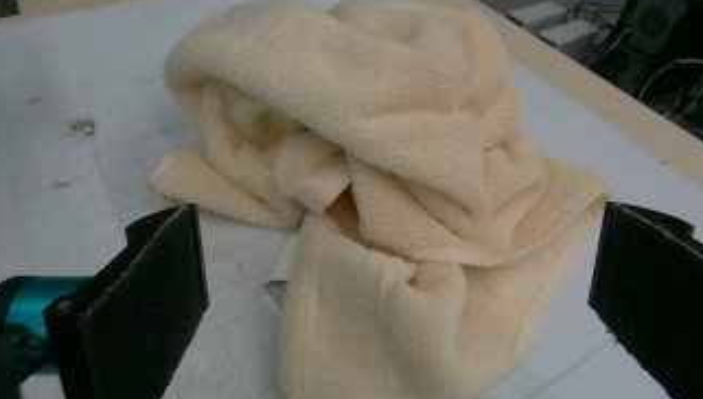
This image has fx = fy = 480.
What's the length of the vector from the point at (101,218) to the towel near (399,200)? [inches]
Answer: 7
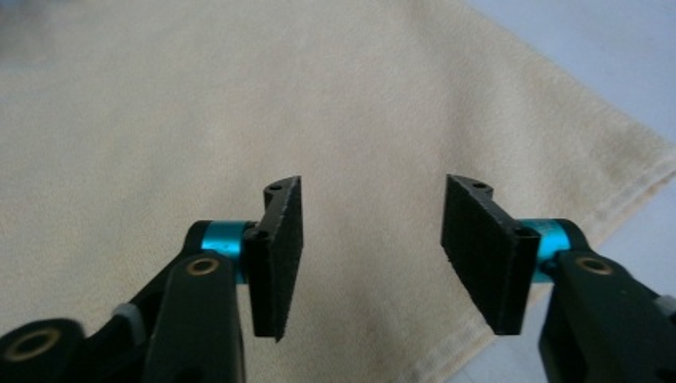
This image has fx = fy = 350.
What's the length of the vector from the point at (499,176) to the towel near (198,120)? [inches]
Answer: 6
